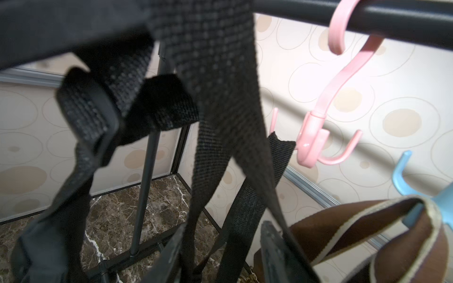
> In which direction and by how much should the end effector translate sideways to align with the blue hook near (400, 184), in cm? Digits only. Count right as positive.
14.3
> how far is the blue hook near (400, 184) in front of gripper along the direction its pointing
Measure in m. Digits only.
0.040
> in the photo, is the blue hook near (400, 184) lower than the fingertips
no
